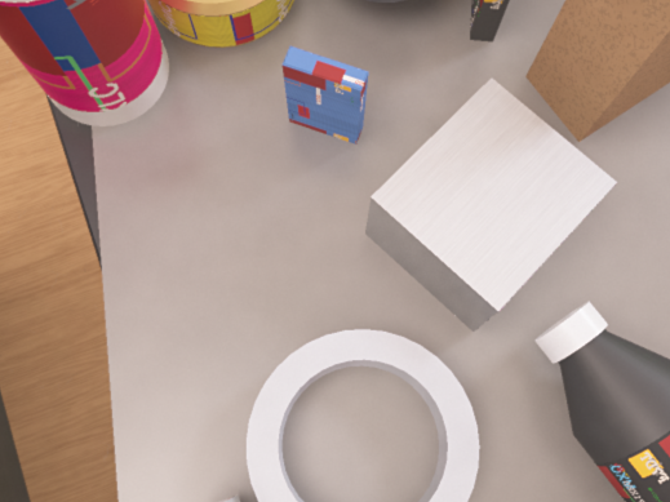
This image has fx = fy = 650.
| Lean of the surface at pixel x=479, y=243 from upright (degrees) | 90° |
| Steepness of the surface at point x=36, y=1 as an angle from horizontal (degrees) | 89° |
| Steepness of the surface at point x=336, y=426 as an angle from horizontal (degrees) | 0° |
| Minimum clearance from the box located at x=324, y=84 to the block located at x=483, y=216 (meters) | 0.037 meters |
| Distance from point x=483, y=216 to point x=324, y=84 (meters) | 0.095 meters |
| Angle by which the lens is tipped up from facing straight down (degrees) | 17° |
